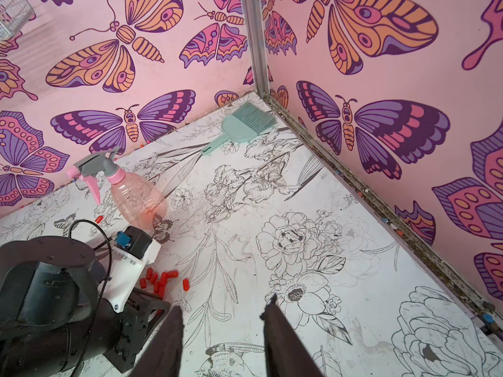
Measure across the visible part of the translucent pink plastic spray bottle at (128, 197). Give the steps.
Real size: about 17.0 cm
Edges: (84, 157), (156, 222)
Apparent size = sqrt((156 - 84)^2 + (222 - 157)^2) = 97 px
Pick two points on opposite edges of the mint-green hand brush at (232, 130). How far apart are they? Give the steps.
Real size: about 18.6 cm
Edges: (201, 151), (263, 111)
Apparent size = sqrt((263 - 201)^2 + (151 - 111)^2) = 74 px
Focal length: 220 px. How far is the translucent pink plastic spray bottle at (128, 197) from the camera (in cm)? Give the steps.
Distance from the camera = focal length * real size / apparent size = 220 * 17.0 / 97 = 38.6 cm
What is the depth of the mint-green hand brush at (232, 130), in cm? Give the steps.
Distance from the camera = focal length * real size / apparent size = 220 * 18.6 / 74 = 55.3 cm
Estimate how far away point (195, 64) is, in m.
0.59
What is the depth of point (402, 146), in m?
0.32
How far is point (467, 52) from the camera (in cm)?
20.9
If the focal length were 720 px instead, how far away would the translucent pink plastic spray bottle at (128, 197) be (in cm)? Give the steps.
Distance from the camera = focal length * real size / apparent size = 720 * 17.0 / 97 = 126.2 cm
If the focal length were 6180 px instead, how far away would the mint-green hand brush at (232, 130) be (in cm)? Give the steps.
Distance from the camera = focal length * real size / apparent size = 6180 * 18.6 / 74 = 1553.4 cm
